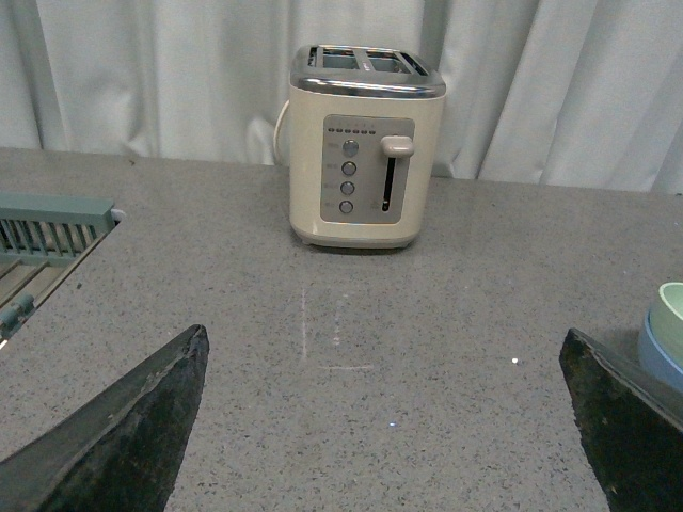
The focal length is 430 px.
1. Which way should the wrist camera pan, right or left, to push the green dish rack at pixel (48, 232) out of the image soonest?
right
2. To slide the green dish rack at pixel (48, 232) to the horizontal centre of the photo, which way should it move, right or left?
right
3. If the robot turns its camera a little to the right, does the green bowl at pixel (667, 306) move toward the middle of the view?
yes
